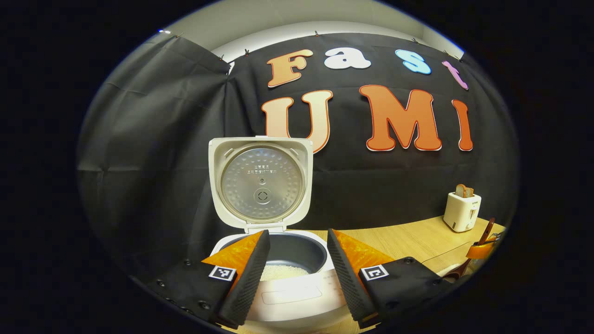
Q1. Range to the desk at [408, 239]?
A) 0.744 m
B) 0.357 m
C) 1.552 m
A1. B)

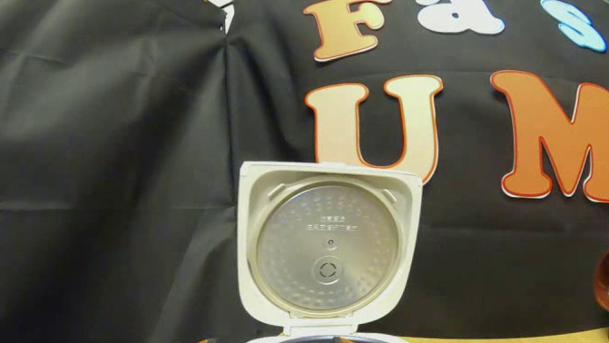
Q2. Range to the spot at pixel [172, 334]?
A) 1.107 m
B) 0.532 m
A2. B)

